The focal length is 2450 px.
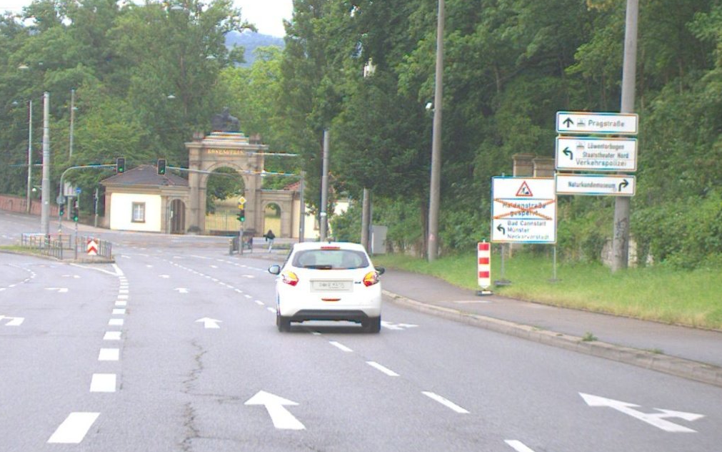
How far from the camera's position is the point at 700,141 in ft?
216

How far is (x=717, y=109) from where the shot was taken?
223ft

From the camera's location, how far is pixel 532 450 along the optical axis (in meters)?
17.2

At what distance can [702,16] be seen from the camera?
74500mm

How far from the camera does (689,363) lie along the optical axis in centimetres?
2841

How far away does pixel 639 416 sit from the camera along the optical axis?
20189 mm

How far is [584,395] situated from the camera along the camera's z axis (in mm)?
23081

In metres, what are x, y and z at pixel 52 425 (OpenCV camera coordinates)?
(-2.34, 1.50, 18.50)

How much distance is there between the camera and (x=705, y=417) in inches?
793

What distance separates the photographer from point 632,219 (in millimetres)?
70977
